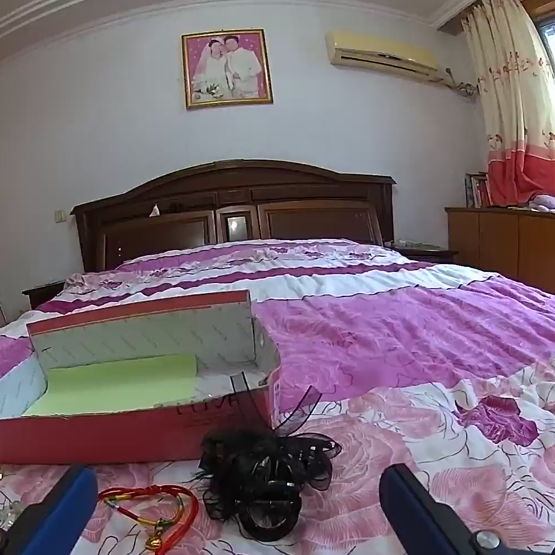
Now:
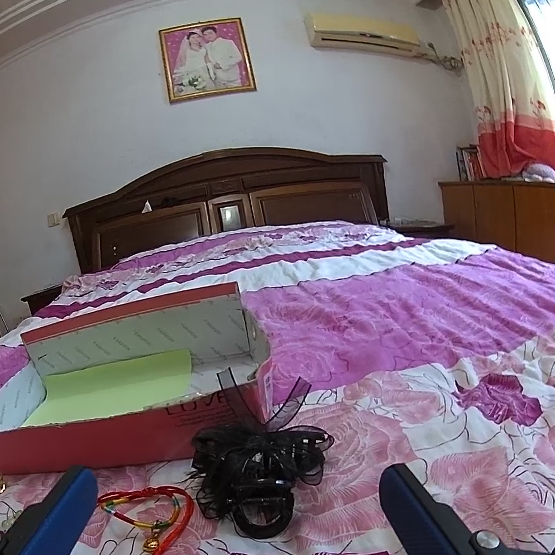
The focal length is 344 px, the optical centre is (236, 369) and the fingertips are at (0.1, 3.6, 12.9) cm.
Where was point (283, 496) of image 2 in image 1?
[290, 499]
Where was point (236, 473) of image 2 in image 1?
[245, 476]
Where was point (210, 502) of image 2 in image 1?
[216, 503]
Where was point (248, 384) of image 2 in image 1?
[260, 389]
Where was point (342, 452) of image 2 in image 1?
[347, 461]
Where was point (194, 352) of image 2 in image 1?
[200, 356]
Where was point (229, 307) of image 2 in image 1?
[238, 314]
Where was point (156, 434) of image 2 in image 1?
[163, 433]
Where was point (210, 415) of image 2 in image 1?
[220, 418]
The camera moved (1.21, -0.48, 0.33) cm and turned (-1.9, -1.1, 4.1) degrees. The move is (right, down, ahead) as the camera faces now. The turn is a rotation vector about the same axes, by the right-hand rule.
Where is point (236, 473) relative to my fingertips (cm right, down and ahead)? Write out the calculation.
Same point in image 1: (245, 476)
Lens distortion: small
Corrected for the turn = (245, 476) rotated by (1.9, 1.1, -4.1) degrees = (259, 463)
Parallax in x = 259 − 236 = 23 px
Pixels from centre = 259 − 236 = 23 px
Depth = (focal length × move right − pixels from centre × move ahead) / parallax = (344 × 1.21 − 23 × 0.33) / 23 = (416.24 − 7.59) / 23 = 408.65 / 23 = 17.8 cm
Right of the camera = (x − centre x) × depth / focal length = (236 − 236) × 17.8 / 344 = 0.0 cm
Down from the camera = (y − centre y) × depth / focal length = (473 − 369) × 17.8 / 344 = 5.4 cm
Offset = (right, down, depth) − fingertips = (0.0, 5.4, 17.8) − (0.1, 3.6, 12.9) = (-0.1, 1.8, 4.9) cm
Would closing now pinch that exact spot? no
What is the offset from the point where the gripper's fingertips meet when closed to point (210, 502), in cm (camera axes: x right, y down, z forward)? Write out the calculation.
Same point in image 1: (216, 503)
Lens distortion: small
Corrected for the turn = (216, 503) rotated by (1.9, 1.1, -4.1) degrees = (232, 491)
Parallax in x = 232 − 210 = 22 px
Pixels from centre = 232 − 236 = -4 px
Depth = (focal length × move right − pixels from centre × move ahead) / parallax = (344 × 1.21 − (-4) × 0.33) / 22 = (416.24 − (-1.32)) / 22 = 417.56 / 22 = 19.0 cm
Right of the camera ≈ -1.5 cm
Down from the camera ≈ 7.8 cm
Offset = (right, down, depth) − fingertips = (-1.5, 7.8, 19.0) − (0.1, 3.6, 12.9) = (-1.6, 4.2, 6.1) cm
Would closing now pinch that exact spot? no
